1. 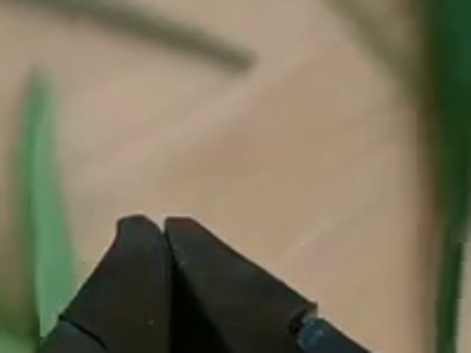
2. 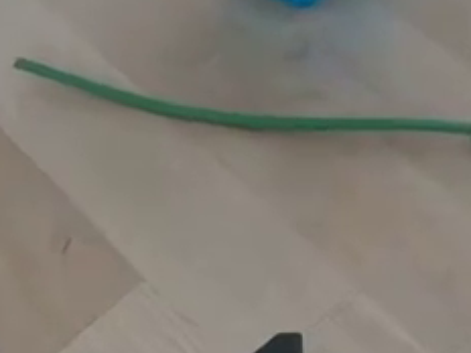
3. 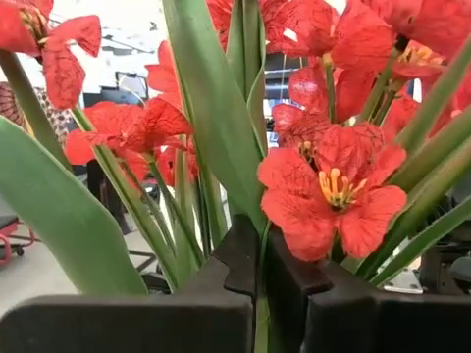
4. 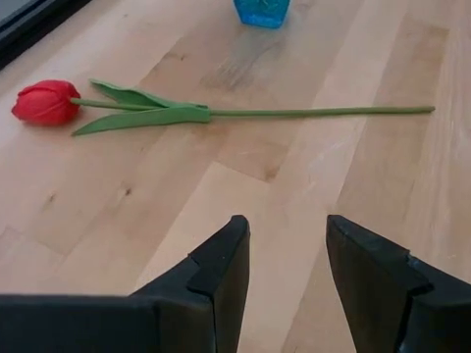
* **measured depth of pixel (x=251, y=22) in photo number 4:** 31.5 cm.
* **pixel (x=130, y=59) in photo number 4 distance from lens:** 29.3 cm.
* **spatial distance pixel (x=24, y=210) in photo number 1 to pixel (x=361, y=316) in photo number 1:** 11.2 cm.
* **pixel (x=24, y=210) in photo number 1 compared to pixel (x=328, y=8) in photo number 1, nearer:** Pixel (x=24, y=210) in photo number 1.
